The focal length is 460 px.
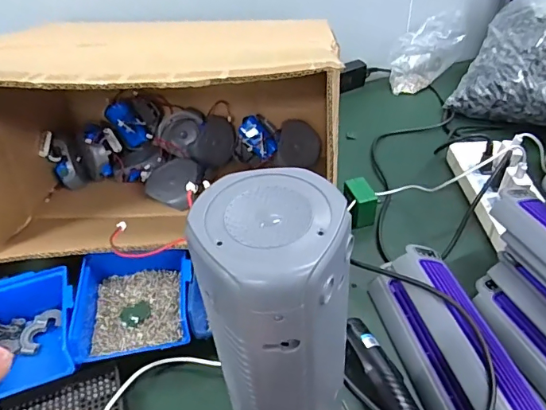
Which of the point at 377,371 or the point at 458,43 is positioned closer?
the point at 377,371

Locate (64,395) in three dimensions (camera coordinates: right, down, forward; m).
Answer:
(-0.208, 0.191, 0.485)

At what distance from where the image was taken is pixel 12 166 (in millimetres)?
625

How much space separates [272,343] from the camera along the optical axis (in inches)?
8.68

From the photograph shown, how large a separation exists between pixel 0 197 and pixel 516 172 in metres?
0.669

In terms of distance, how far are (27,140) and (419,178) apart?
1.898ft

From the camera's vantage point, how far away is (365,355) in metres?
0.466

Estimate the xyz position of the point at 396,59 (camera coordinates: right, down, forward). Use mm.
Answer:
(265, -309, 941)

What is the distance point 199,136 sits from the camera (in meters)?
0.734

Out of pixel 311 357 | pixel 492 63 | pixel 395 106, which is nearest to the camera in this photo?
pixel 311 357

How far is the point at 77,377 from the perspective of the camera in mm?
508

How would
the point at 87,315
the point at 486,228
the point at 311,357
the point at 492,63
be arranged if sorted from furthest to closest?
the point at 492,63 → the point at 486,228 → the point at 87,315 → the point at 311,357

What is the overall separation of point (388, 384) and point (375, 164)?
0.398m

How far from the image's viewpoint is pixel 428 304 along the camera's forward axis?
49.6 centimetres

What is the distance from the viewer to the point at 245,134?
0.730m

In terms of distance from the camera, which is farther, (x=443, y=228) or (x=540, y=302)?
(x=443, y=228)

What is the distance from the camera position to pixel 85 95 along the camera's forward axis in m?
0.755

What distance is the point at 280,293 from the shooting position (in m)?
0.203

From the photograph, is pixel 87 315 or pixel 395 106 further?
pixel 395 106

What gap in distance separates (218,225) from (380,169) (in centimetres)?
55.7

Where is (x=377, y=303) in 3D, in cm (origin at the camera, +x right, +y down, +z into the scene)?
(12.9, 12.0, 54.7)

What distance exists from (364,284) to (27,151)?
0.491 meters

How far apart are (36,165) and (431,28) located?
77.4 centimetres
